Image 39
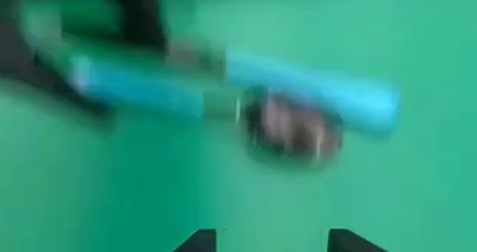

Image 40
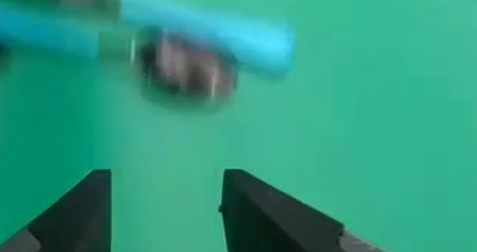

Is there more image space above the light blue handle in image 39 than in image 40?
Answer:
yes
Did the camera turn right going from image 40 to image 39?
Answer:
no
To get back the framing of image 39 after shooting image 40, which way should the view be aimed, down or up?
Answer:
up
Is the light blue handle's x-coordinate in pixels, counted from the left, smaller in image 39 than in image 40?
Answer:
no
